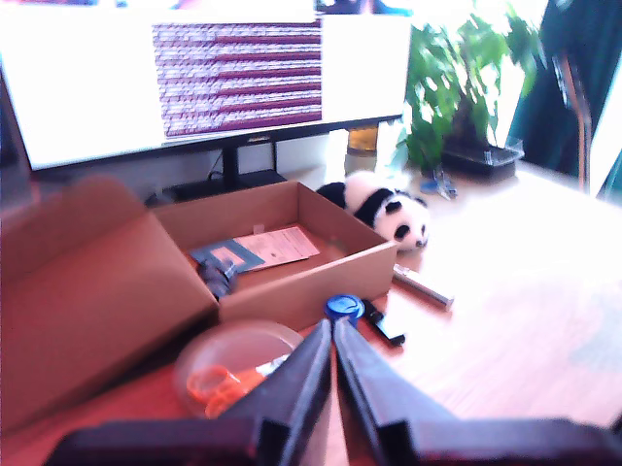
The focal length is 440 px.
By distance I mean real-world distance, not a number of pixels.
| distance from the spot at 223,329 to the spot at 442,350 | 21 centimetres |
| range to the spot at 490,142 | 89 centimetres |
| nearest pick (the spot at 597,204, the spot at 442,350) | the spot at 442,350 |
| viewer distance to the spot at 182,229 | 54 centimetres |
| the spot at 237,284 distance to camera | 50 centimetres |
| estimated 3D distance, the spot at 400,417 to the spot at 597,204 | 84 centimetres |
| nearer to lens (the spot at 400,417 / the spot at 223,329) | the spot at 400,417 |
